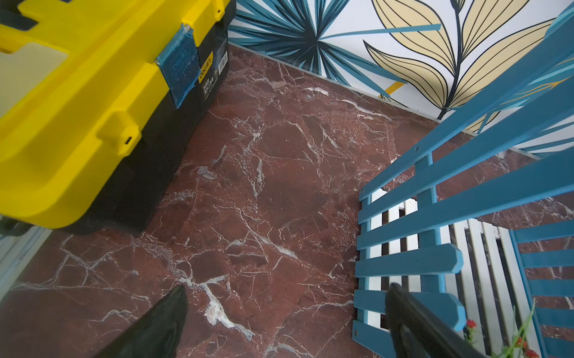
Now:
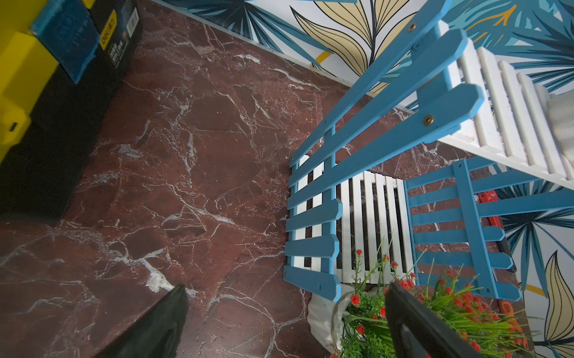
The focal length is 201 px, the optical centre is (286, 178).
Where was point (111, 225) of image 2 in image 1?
[181, 243]
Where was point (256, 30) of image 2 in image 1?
[326, 66]
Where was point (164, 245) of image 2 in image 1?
[226, 272]
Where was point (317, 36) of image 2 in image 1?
[390, 67]
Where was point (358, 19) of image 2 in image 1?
[441, 46]
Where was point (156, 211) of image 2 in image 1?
[222, 233]
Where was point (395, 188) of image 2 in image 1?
[499, 239]
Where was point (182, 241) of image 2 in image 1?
[243, 270]
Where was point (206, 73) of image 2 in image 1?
[277, 104]
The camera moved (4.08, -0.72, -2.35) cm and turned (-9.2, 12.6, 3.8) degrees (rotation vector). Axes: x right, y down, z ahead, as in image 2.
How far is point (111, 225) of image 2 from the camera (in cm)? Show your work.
In image 1: (181, 243)
Lens distortion: small
Corrected for the turn = (181, 243) rotated by (9.2, -12.6, -3.8) degrees = (127, 225)
Shift in x = 127 - 111 = 16 px
Pixels from centre = 127 - 286 = -159 px
Depth = (focal length * move right - pixels from centre * move ahead) / shift = (201 * 4.08 - (-159) * (-2.35)) / 16 = (820.08 - 373.65) / 16 = 446.43 / 16 = 27.9 cm
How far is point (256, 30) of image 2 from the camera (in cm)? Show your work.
In image 1: (326, 66)
Lens distortion: small, but non-square pixels can throw off triangulation
Estimated depth ~ 45.4 cm
